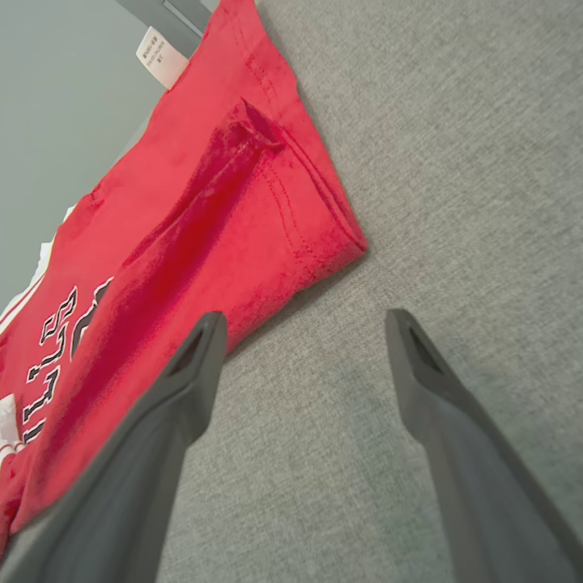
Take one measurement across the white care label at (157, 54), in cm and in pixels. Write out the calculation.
Physical size ≈ 3.5 cm
Edges: (141, 40), (179, 75)
Size in the image = √((179 − 141)² + (75 − 40)²) = 52 px
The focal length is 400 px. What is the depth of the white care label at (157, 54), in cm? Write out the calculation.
Distance from the camera = focal length × physical size ÷ size in the image = 400 × 3.5 ÷ 52 = 26.9 cm
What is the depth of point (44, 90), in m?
0.60
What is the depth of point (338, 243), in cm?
12.7
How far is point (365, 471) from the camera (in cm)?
11.9
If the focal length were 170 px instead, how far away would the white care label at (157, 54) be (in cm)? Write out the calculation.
Distance from the camera = focal length × physical size ÷ size in the image = 170 × 3.5 ÷ 52 = 11.4 cm
